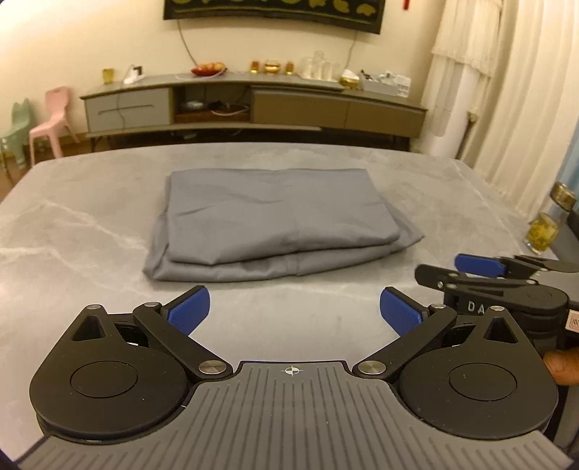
* **more remote of the surface at (225,45) and the grey marbled table seen at (72,224):** surface at (225,45)
* **the surface at (138,260) depth estimate (cm):** 30
* **the surface at (257,66) depth from viewpoint (cm):** 157
* **camera range to the surface at (297,77) (cm):** 155
* **farther from lens, the surface at (101,234) or the surface at (457,113):** surface at (457,113)
* **distance from camera to the surface at (132,200) (cm):** 39
